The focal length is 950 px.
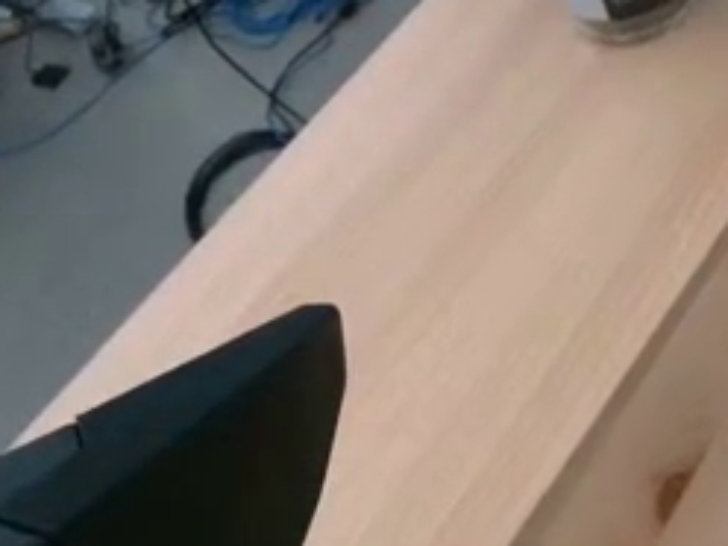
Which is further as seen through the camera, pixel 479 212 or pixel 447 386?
pixel 479 212

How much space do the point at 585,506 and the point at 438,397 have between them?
149 millimetres

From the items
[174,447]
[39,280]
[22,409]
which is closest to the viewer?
[174,447]

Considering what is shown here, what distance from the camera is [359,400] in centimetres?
33.4

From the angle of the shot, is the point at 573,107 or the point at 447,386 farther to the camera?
the point at 573,107

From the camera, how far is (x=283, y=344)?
9.8 centimetres

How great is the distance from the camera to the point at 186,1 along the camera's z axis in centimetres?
239.7

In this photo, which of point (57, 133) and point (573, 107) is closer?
point (573, 107)

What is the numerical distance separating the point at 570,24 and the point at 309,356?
31.8 centimetres

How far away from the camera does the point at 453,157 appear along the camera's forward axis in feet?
1.24

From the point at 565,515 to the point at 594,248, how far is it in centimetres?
16.2

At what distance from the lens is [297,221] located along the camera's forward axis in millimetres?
397

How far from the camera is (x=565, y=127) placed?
357mm

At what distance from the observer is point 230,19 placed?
2.26 meters

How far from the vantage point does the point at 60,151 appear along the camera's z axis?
7.457 feet

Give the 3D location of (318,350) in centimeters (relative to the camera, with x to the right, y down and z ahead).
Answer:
(-0.4, 0.8, 10.7)

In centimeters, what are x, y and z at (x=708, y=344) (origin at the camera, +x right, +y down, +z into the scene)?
(16.5, 3.6, 44.0)

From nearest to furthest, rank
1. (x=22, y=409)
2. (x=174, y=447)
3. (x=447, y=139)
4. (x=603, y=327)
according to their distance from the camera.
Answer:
(x=174, y=447), (x=603, y=327), (x=447, y=139), (x=22, y=409)

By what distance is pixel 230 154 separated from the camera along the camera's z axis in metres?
1.97

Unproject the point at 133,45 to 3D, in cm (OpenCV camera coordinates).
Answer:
(-53.2, -54.6, 239.2)

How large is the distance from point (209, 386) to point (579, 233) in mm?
256

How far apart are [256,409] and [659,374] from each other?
0.39m

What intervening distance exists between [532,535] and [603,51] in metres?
0.19
